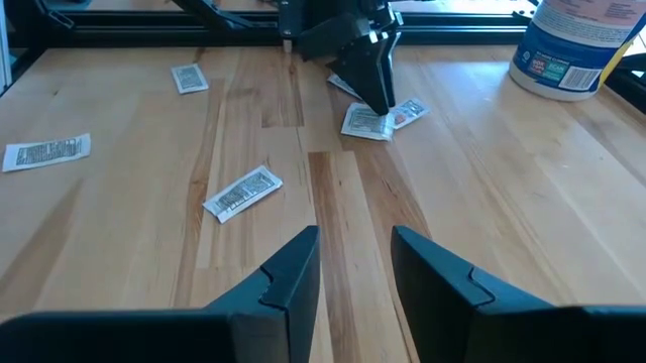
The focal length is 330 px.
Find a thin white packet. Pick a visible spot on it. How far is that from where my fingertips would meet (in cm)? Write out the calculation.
Where the fingertips would meet: at (360, 238), depth ≈ 10.9 cm
Thin white packet: at (366, 125), depth ≈ 34.1 cm
Forward = object depth - fingertip depth = 34.1 - 10.9 = 23.2 cm
Right of the fingertips ≈ 2.9 cm
Down from the fingertips ≈ -7.9 cm
Straight-line distance = √(forward² + right² + down²) = √(23.2² + 2.9² + (-7.9)²) = 24.7 cm
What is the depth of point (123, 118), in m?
0.329
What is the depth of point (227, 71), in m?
0.400
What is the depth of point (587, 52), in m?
0.350
